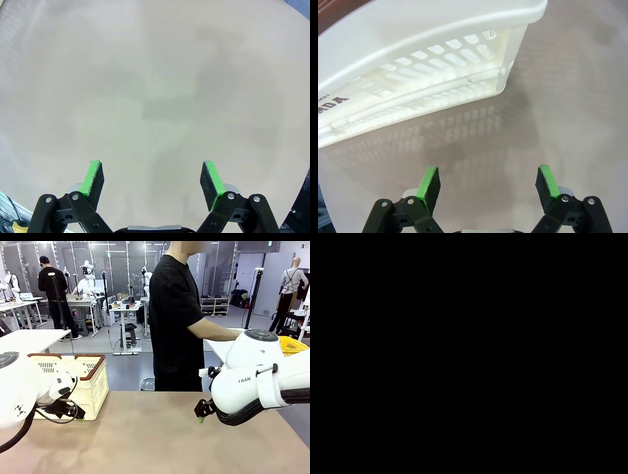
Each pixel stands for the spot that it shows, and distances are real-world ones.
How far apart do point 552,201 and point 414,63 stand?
0.124m

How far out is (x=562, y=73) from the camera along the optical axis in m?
0.230

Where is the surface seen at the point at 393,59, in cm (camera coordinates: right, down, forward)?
(-3.8, -2.9, 7.6)

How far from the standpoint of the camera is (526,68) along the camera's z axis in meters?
0.234

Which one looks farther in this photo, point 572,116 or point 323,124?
point 572,116

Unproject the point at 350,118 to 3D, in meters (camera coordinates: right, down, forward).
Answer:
(-0.126, -0.001, 0.150)

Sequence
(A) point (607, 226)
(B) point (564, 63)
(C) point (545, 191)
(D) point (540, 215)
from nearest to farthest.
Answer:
(A) point (607, 226)
(C) point (545, 191)
(D) point (540, 215)
(B) point (564, 63)

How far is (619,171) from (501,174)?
206mm

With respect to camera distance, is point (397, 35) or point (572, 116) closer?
point (397, 35)

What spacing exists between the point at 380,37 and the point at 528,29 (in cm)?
24.5

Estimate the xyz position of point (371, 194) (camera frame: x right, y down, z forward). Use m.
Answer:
(-0.161, 0.120, 0.230)

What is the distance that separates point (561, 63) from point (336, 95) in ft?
0.911

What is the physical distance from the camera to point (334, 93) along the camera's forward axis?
103mm

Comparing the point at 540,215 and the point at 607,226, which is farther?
the point at 540,215

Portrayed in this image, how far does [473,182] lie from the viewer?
22.3 centimetres

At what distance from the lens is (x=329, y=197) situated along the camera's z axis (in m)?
0.235

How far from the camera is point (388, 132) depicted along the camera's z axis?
0.238 meters

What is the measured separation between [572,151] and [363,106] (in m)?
0.261

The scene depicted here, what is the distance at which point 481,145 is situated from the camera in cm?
22.8

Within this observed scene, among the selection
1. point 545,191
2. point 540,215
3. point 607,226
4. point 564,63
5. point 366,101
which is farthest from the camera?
point 564,63

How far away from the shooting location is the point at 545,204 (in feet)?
0.332

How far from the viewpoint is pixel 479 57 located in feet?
0.397

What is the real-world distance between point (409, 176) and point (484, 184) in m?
0.105
